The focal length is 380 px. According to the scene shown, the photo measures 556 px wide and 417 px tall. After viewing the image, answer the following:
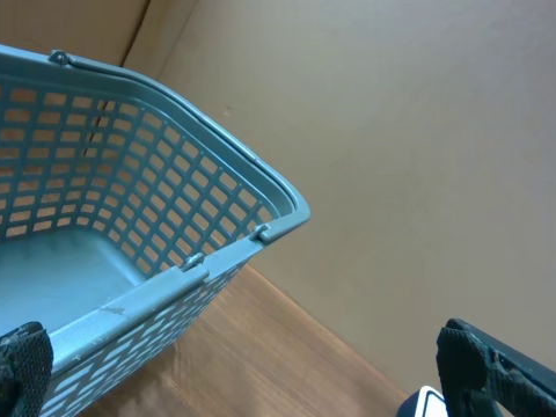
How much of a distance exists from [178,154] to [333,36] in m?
0.369

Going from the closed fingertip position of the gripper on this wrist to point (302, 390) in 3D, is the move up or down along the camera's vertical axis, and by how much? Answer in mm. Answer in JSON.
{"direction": "down", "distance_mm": 258}

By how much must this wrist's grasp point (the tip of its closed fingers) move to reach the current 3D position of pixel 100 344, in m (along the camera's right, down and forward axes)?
(-0.064, 0.022, 0.053)

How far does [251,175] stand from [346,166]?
29.7 cm

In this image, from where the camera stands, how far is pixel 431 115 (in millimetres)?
654

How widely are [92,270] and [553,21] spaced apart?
0.752m

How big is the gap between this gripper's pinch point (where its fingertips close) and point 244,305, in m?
0.617

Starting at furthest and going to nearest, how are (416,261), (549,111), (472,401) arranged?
1. (416,261)
2. (549,111)
3. (472,401)

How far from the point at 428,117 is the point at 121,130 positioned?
0.495m

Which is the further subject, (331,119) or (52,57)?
(331,119)

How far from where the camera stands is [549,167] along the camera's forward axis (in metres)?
0.621

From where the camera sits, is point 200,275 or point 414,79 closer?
point 200,275

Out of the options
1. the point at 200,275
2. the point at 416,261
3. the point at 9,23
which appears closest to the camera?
the point at 200,275

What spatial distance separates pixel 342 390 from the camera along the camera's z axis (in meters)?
0.659

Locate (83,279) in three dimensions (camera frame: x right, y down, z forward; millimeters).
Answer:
(-255, 94, 473)

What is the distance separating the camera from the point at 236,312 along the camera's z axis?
66.3cm

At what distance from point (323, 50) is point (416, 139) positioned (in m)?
0.227

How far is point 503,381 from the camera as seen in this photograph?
0.225ft

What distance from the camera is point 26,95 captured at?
351 mm

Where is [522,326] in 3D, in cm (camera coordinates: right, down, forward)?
(42.5, 20.5, 68.5)

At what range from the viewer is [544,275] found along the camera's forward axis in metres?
0.657

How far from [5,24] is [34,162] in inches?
8.99

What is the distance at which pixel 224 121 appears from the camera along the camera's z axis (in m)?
0.767

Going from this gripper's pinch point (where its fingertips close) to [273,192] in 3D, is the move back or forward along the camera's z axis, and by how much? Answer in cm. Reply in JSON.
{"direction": "forward", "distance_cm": 36.2}

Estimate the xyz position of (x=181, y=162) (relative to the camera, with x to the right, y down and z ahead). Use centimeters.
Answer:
(-13.4, -6.3, 50.9)

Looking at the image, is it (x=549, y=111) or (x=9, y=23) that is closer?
(x=9, y=23)

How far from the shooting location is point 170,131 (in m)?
0.503
